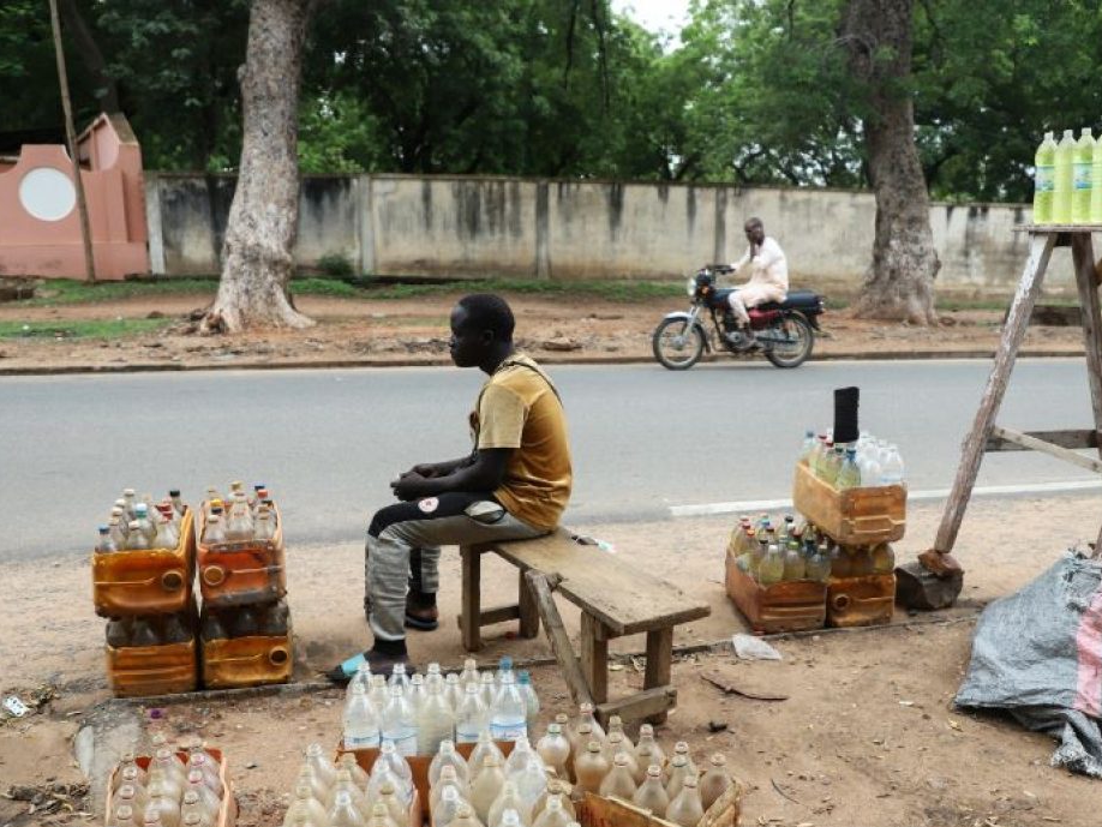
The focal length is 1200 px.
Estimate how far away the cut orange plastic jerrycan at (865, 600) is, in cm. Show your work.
Opposite edges: (826, 599), (895, 599)
True size ≈ 32.9 cm
Size in the image = 895 - 826 = 69 px
Depth = focal length · true size / size in the image = 1200 · 32.9 / 69 = 572.2 cm
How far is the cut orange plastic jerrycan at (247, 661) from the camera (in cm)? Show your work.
Opposite edges: (201, 664), (293, 659)
True size ≈ 38.2 cm
Size in the image = √((293 - 201)² + (664 - 659)²) = 92 px
Depth = focal length · true size / size in the image = 1200 · 38.2 / 92 = 498.3 cm
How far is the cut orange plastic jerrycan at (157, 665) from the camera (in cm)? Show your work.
Opposite edges: (107, 672), (198, 668)
True size ≈ 36.8 cm
Size in the image = √((198 - 107)² + (672 - 668)²) = 91 px
Depth = focal length · true size / size in the image = 1200 · 36.8 / 91 = 485.3 cm
